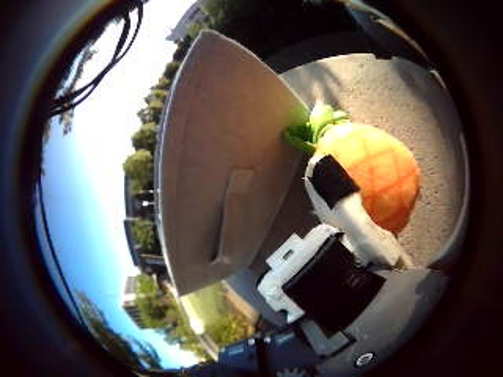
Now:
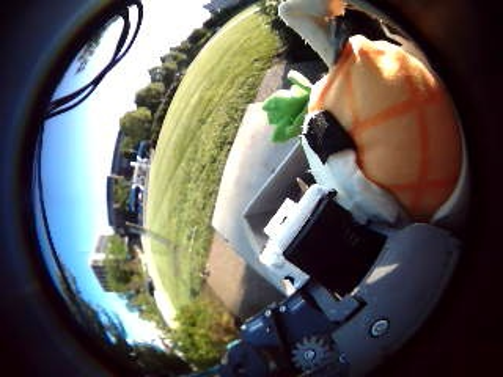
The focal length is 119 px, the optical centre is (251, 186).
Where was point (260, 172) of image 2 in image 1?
hidden
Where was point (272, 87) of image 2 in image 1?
hidden
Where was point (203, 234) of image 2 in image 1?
hidden
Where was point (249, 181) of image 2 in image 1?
hidden
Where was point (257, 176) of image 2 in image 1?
hidden
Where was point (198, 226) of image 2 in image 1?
hidden
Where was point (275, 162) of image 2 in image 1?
hidden
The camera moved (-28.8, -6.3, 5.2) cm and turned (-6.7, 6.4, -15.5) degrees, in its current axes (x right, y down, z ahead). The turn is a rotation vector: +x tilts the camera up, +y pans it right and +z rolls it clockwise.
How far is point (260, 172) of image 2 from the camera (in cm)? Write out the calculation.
In image 1: hidden, so can't triangulate
Estimated depth ≈ 38.6 cm
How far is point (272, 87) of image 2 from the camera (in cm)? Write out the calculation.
In image 1: hidden, so can't triangulate
Estimated depth ≈ 98.8 cm
